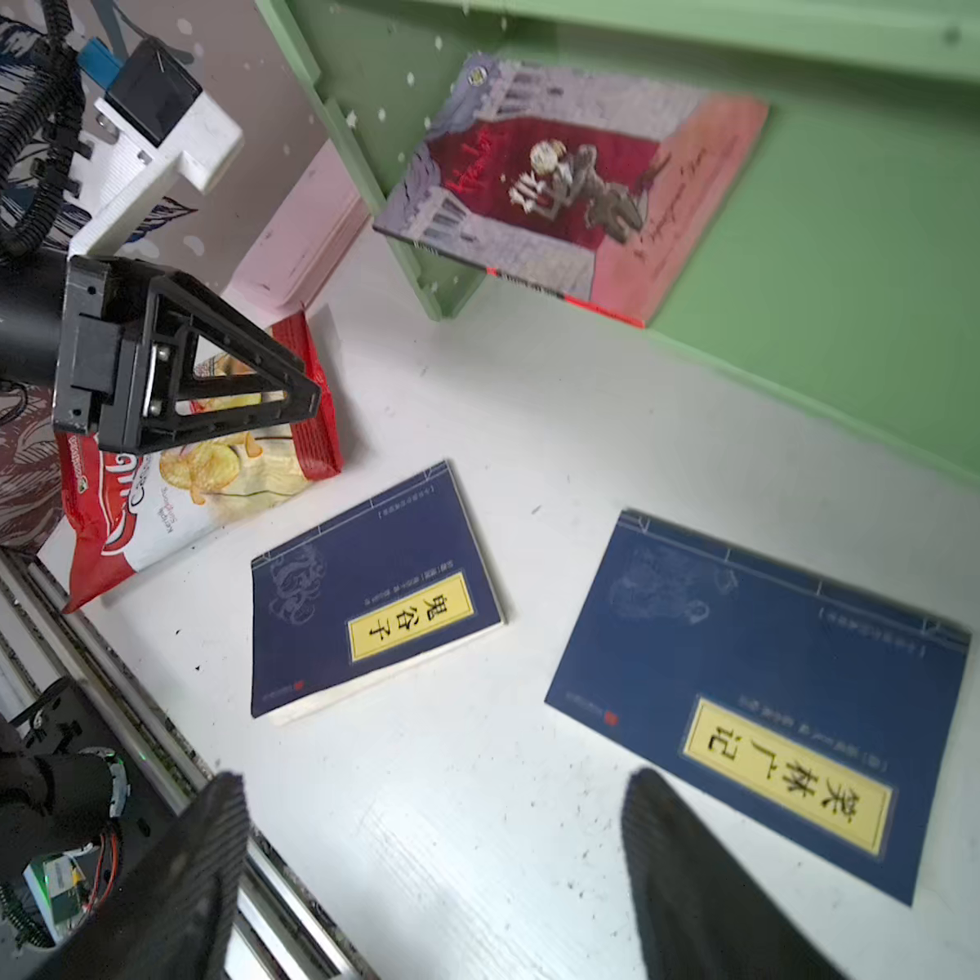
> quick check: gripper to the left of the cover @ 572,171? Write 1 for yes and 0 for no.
1
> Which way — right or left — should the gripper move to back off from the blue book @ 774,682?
Left
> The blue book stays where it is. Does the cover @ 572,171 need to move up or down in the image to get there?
Down
